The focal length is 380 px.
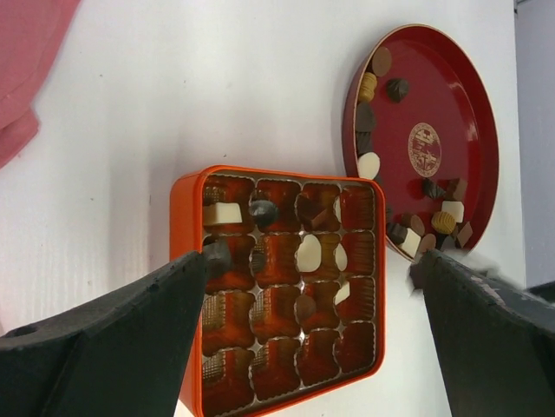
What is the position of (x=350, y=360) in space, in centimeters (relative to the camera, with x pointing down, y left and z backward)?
(14.0, -6.8, -33.9)

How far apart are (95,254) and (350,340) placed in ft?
0.746

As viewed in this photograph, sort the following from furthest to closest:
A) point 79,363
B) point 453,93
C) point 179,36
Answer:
point 453,93 → point 179,36 → point 79,363

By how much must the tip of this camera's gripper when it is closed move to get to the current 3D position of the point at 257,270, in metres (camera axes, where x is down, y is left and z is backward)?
(0.030, 0.029, -0.150)

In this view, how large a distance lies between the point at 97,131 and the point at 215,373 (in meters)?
0.196

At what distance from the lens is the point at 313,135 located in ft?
1.251

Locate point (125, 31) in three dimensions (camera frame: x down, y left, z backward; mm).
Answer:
(-131, 112, -290)

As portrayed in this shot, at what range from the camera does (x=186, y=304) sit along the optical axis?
0.128 meters

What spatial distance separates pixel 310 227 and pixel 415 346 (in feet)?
0.818

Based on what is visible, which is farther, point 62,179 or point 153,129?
point 153,129

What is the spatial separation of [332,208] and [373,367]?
0.502ft

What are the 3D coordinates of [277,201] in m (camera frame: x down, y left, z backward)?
(-0.006, -0.001, -0.323)

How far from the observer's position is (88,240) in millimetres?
275

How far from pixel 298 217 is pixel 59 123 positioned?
0.611 ft

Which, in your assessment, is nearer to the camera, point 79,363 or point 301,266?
point 79,363

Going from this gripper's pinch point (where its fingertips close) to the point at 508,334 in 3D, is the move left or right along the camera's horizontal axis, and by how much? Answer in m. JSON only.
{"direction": "right", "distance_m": 0.036}

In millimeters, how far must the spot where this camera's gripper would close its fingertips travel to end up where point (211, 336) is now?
174

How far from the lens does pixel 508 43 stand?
61.2 cm

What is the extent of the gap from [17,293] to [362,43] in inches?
15.49

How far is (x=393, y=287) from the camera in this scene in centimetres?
43.8

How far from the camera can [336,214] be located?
346mm

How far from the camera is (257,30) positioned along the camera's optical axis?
350mm

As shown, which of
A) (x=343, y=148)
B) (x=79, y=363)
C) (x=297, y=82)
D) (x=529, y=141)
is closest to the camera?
(x=79, y=363)

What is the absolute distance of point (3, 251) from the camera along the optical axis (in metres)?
0.251

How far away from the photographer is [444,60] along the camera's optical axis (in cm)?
49.4

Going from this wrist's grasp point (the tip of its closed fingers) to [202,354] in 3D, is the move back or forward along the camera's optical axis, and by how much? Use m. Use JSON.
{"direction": "forward", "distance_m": 0.123}
